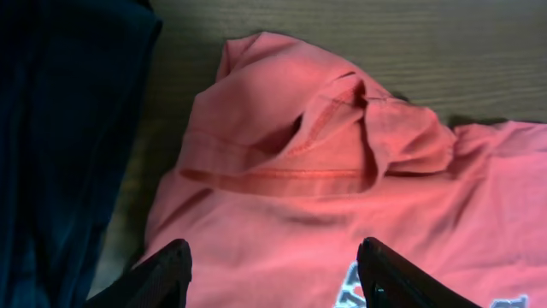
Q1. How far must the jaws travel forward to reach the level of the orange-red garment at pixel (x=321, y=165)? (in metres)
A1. 0.09

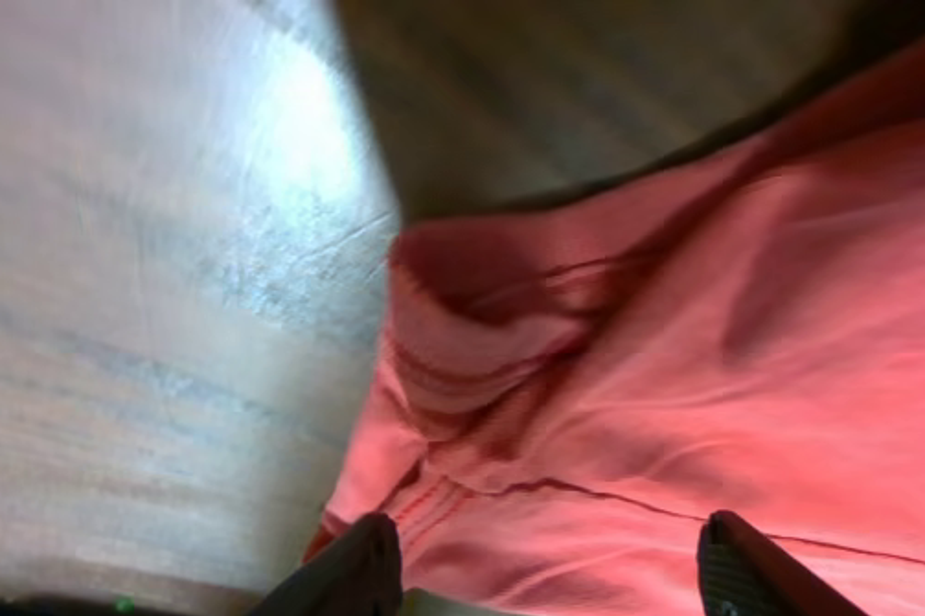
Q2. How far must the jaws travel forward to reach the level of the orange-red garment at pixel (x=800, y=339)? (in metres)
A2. 0.02

